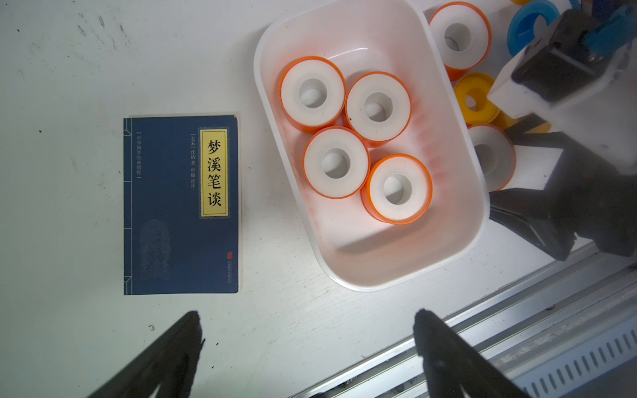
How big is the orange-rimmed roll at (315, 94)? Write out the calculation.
True span ≈ 6.9 cm
Opposite edges: (279, 94), (345, 94)
Span in the image = 345 - 279 = 66 px
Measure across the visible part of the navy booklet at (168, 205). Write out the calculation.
True span ≈ 12.9 cm
Opposite edges: (123, 206), (240, 204)
Span in the image = √((240 - 123)² + (206 - 204)²) = 117 px
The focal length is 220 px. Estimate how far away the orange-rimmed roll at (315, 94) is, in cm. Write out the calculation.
Depth = focal length × true span / span in the image = 220 × 6.9 / 66 = 23.0 cm
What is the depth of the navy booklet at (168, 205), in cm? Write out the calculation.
Depth = focal length × true span / span in the image = 220 × 12.9 / 117 = 24.3 cm
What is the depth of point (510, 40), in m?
0.262
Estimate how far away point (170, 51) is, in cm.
26.2
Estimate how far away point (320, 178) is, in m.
0.234
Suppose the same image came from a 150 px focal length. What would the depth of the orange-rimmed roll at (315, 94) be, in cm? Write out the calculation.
Depth = focal length × true span / span in the image = 150 × 6.9 / 66 = 15.7 cm
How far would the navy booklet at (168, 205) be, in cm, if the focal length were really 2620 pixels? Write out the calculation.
Depth = focal length × true span / span in the image = 2620 × 12.9 / 117 = 288.9 cm
